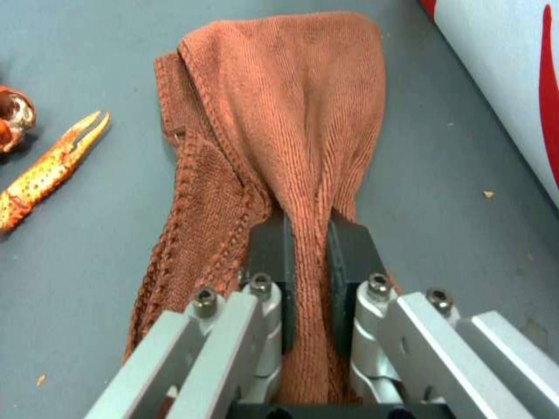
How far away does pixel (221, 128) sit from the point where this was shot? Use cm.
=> 15.1 centimetres
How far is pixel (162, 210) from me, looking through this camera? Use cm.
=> 15.8 centimetres
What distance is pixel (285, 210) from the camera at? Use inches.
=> 4.7 inches
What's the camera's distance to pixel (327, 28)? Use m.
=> 0.169 metres
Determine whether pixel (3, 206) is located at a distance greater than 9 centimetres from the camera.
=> Yes
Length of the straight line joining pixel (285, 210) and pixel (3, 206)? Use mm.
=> 159 millimetres
